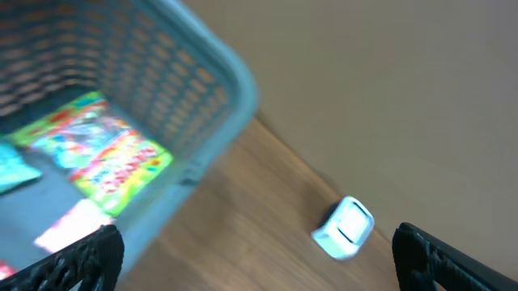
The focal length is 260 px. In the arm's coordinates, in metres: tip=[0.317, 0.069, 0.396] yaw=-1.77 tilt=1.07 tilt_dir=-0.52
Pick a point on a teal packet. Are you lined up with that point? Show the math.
Teal packet: pixel (12, 175)
Where the gripper would land if lowered vertically: (125, 282)
Error right in the image: about -0.174 m
Error up in the image: about 0.121 m
Image right, in the arm's axes = (cos(yaw), sin(yaw)) = (cos(-1.77), sin(-1.77)) = (-0.198, -0.980)
Image up, in the arm's axes = (-sin(yaw), cos(yaw)) = (0.980, -0.198)
Move = error right * image right + error up * image up = -0.174 * (-0.198, -0.980) + 0.121 * (0.980, -0.198) = (0.153, 0.147) m
New position = tip + move = (0.317, 0.069) + (0.153, 0.147) = (0.470, 0.216) m
Distance to move = sqrt(0.153^2 + 0.147^2) = 0.212 m
Lined up (within 0.02 m)? 0.212 >= 0.02, so no
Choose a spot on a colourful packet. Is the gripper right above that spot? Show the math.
Colourful packet: pixel (109, 153)
Where the gripper would land if lowered vertically: (125, 282)
Error right in the image: about -0.073 m
Error up in the image: about 0.178 m
Image right, in the arm's axes = (cos(yaw), sin(yaw)) = (cos(-1.77), sin(-1.77)) = (-0.198, -0.980)
Image up, in the arm's axes = (-sin(yaw), cos(yaw)) = (0.980, -0.198)
Move = error right * image right + error up * image up = -0.073 * (-0.198, -0.980) + 0.178 * (0.980, -0.198) = (0.189, 0.036) m
New position = tip + move = (0.317, 0.069) + (0.189, 0.036) = (0.506, 0.105) m
Distance to move = sqrt(0.189^2 + 0.036^2) = 0.192 m
Lined up (within 0.02 m)? 0.192 >= 0.02, so no
